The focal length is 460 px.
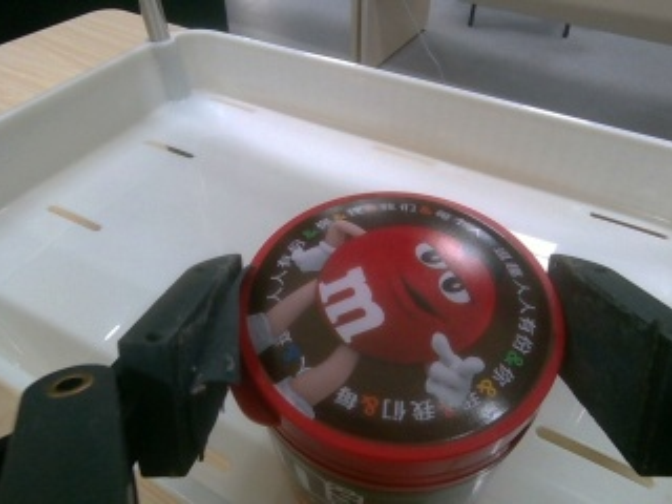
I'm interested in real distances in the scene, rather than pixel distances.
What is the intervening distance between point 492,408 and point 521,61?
79.51 inches

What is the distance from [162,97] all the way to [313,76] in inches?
3.73

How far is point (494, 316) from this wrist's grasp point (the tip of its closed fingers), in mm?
35

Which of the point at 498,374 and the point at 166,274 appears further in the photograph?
the point at 166,274

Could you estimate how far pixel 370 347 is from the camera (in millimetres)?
77

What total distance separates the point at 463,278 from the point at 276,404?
41 millimetres

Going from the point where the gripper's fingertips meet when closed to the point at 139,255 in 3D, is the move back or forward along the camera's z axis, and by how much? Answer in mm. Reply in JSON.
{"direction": "forward", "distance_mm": 90}

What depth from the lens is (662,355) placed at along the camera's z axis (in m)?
0.06

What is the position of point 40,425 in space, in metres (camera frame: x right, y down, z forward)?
(-0.035, 0.021, 0.055)

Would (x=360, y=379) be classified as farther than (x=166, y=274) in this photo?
No

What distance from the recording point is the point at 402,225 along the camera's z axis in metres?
0.10

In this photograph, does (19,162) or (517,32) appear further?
(517,32)

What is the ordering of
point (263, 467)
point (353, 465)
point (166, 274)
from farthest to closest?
1. point (166, 274)
2. point (263, 467)
3. point (353, 465)

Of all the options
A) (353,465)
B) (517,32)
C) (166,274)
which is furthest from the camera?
(517,32)

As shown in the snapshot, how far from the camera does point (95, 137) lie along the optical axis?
0.815ft

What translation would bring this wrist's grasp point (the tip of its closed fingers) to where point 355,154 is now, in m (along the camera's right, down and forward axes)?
(-0.002, -0.060, 0.137)

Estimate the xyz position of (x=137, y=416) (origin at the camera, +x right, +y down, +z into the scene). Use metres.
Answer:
(-0.029, 0.024, 0.068)

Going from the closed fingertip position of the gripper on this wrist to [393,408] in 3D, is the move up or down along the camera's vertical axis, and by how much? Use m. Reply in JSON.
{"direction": "down", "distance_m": 0.018}

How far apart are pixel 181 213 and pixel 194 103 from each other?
0.10m

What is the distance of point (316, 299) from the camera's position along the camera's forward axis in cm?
8.4

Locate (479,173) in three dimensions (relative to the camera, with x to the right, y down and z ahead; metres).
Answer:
(0.076, -0.041, 0.237)

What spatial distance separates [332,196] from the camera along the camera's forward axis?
22.6cm

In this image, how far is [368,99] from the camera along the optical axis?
24.8 cm

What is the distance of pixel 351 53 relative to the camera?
66.12 inches

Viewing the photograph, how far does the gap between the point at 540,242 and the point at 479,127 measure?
0.219 ft

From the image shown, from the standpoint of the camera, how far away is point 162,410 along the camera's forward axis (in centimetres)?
6.7

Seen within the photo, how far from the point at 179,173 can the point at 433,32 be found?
201.9 cm
